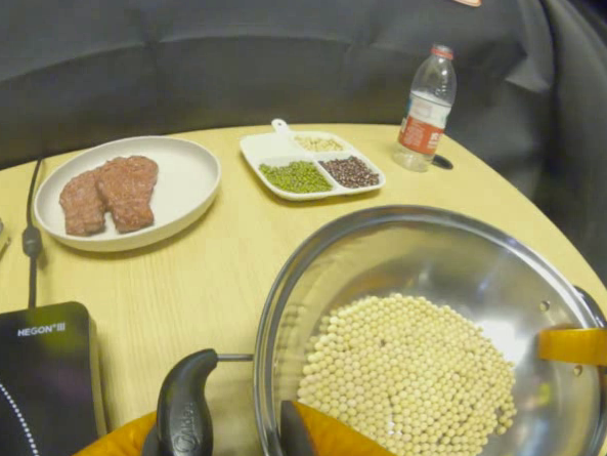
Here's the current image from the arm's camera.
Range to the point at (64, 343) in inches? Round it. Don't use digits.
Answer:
six inches
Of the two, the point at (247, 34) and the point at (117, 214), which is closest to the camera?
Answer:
the point at (117, 214)
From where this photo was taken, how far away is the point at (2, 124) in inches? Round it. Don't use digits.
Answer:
twelve inches
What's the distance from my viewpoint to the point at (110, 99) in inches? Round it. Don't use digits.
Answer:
fifteen inches
